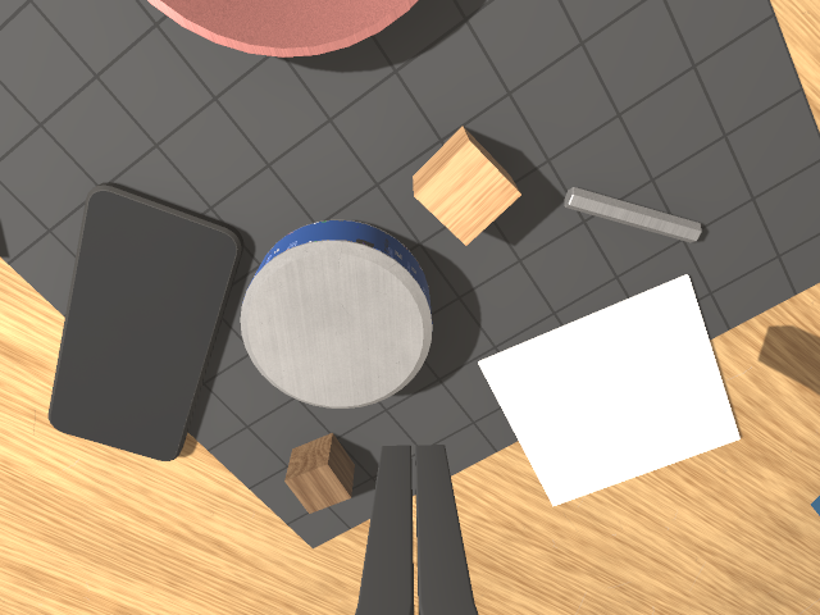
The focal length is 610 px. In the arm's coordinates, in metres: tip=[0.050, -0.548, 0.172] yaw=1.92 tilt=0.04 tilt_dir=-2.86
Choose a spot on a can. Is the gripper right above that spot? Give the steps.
Can: pixel (338, 315)
Where the gripper would land: (407, 181)
Gap right in the picture ≈ -0.031 m
Gap up in the picture ≈ -0.049 m
Picture right, in the arm's axes = (cos(yaw), sin(yaw)) = (cos(1.92), sin(1.92)) = (-0.342, 0.940)
Picture up, in the arm's axes = (-sin(yaw), cos(yaw)) = (-0.940, -0.342)
Move = gap right × picture right + gap up × picture up = -0.031 × (-0.342, 0.940) + (-0.049) × (-0.940, -0.342) = (0.057, -0.012) m
Goal = tip + move = (0.050, -0.548) + (0.057, -0.012) = (0.107, -0.560) m
Distance to move = √(0.057² + (-0.012)²) = 0.058 m
Lined up (within 0.02 m)? 0.058 ≥ 0.02, so no
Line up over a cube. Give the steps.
Cube: pixel (464, 186)
Where the gripper would land: (407, 181)
Gap right in the picture ≈ 0.022 m
Gap up in the picture ≈ 0.006 m
Picture right, in the arm's axes = (cos(yaw), sin(yaw)) = (cos(1.92), sin(1.92)) = (-0.342, 0.940)
Picture up, in the arm's axes = (-sin(yaw), cos(yaw)) = (-0.940, -0.342)
Move = gap right × picture right + gap up × picture up = 0.022 × (-0.342, 0.940) + 0.006 × (-0.940, -0.342) = (-0.013, 0.019) m
Goal = tip + move = (0.050, -0.548) + (-0.013, 0.019) = (0.037, -0.529) m
Distance to move = √((-0.013)² + 0.019²) = 0.023 m
Lined up already (within 0.02 m)? 0.023 ≥ 0.02, so no
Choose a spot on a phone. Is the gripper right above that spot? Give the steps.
Phone: pixel (141, 320)
Where the gripper would land: (407, 181)
Gap right in the picture ≈ -0.129 m
Gap up in the picture ≈ -0.064 m
Picture right, in the arm's axes = (cos(yaw), sin(yaw)) = (cos(1.92), sin(1.92)) = (-0.342, 0.940)
Picture up, in the arm's axes = (-sin(yaw), cos(yaw)) = (-0.940, -0.342)
Move = gap right × picture right + gap up × picture up = -0.129 × (-0.342, 0.940) + (-0.064) × (-0.940, -0.342) = (0.104, -0.099) m
Goal = tip + move = (0.050, -0.548) + (0.104, -0.099) = (0.154, -0.647) m
Distance to move = √(0.104² + (-0.099)²) = 0.144 m
Lined up (within 0.02 m)? 0.144 ≥ 0.02, so no
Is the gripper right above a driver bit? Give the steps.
Driver bit: pixel (632, 214)
Where the gripper would land: (407, 181)
Gap right in the picture ≈ 0.100 m
Gap up in the picture ≈ -0.015 m
Picture right, in the arm's axes = (cos(yaw), sin(yaw)) = (cos(1.92), sin(1.92)) = (-0.342, 0.940)
Picture up, in the arm's axes = (-sin(yaw), cos(yaw)) = (-0.940, -0.342)
Move = gap right × picture right + gap up × picture up = 0.100 × (-0.342, 0.940) + (-0.015) × (-0.940, -0.342) = (-0.020, 0.099) m
Goal = tip + move = (0.050, -0.548) + (-0.020, 0.099) = (0.030, -0.449) m
Distance to move = √((-0.020)² + 0.099²) = 0.101 m
Lined up (within 0.02 m)? 0.101 ≥ 0.02, so no
